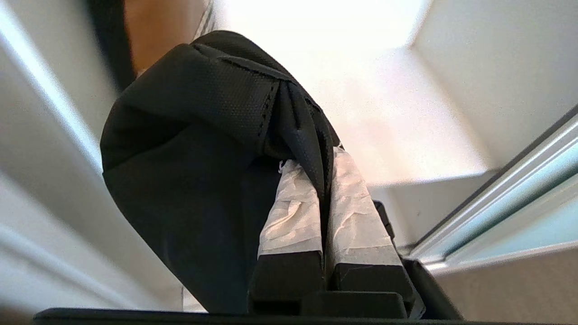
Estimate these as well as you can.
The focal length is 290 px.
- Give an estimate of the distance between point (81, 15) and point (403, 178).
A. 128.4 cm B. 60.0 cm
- B
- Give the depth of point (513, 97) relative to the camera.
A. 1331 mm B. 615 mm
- B
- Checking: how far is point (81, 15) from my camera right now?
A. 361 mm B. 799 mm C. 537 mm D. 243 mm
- A
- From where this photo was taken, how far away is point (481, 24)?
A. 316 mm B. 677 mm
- B
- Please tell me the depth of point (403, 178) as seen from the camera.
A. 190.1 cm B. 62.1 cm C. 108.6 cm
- B
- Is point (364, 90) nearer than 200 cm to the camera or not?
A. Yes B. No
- A
